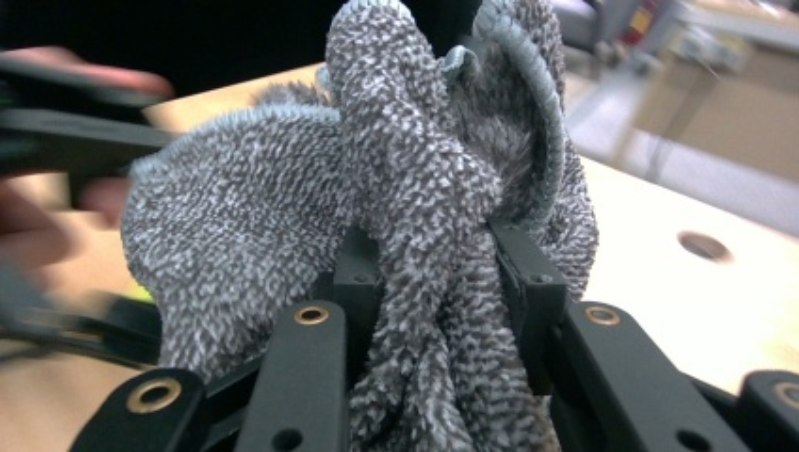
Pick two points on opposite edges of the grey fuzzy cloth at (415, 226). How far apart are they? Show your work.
Real span ≈ 12.8 cm
Endpoints: (123, 226), (596, 226)
Apparent span = 596 - 123 = 473 px
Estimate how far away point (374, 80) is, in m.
0.087
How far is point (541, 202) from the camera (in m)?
0.109
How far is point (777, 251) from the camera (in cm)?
38.5
